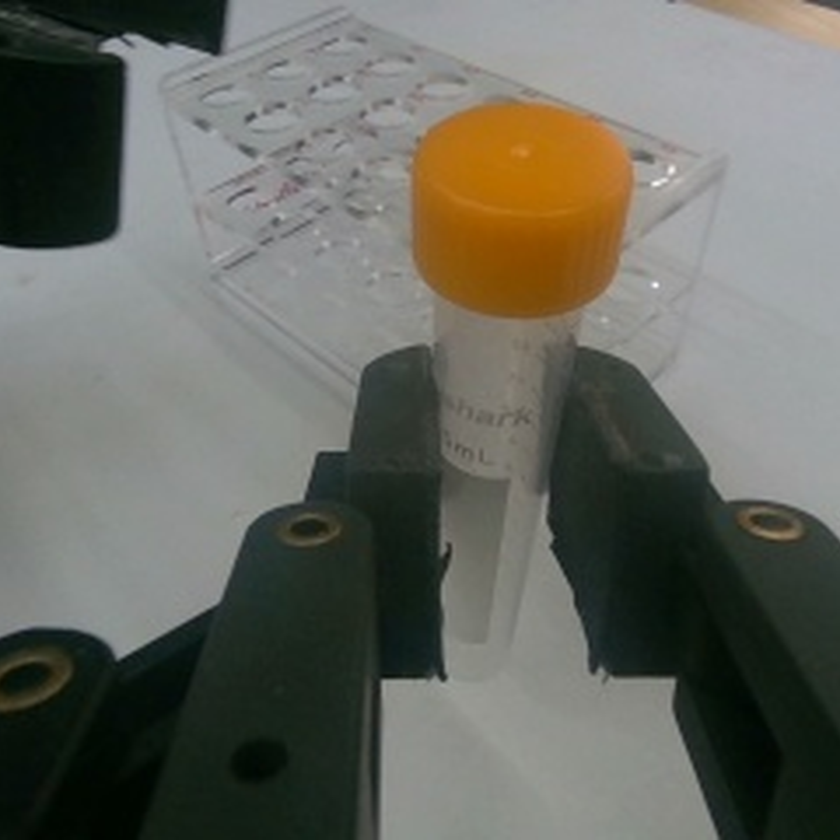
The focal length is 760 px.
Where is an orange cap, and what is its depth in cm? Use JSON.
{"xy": [519, 173], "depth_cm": 6.1}
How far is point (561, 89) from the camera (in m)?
0.379
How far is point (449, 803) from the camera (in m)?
0.165
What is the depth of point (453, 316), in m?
0.070
